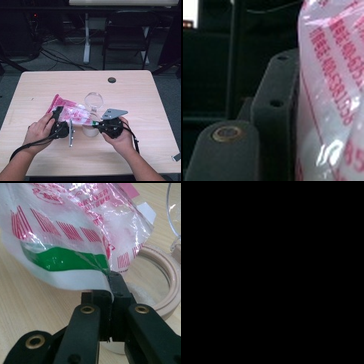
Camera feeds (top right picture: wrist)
How far from the camera would you say the spot at (228, 147) is?
A: 3.0 inches B: 5.7 inches C: 1.6 inches
Answer:
A
Work out how far the spot at (308, 115) is from the camera's viewpoint.
A: 5.0 inches B: 3.5 inches
Answer:
B
Which is the more distant of the spot at (213, 27) and the spot at (274, 119)?
A: the spot at (213, 27) B: the spot at (274, 119)
Answer:
A
I'd like the distance from the camera to the spot at (270, 84).
A: 3.8 inches B: 7.9 inches
Answer:
A
How far is the spot at (270, 94) from me, looking through this camera?
A: 5.2 inches B: 3.6 inches
Answer:
B
Checking: how far is the spot at (224, 160) from my camera right now?
A: 2.8 inches B: 9.0 inches C: 5.0 inches D: 16.1 inches
Answer:
A
Distance from the spot at (274, 119) to the spot at (270, 84)?
Answer:
0.6 inches.
I want to know how far the spot at (270, 94) is from the spot at (224, 160).
A: 0.5 inches B: 1.0 inches C: 2.0 inches D: 3.8 inches
Answer:
B
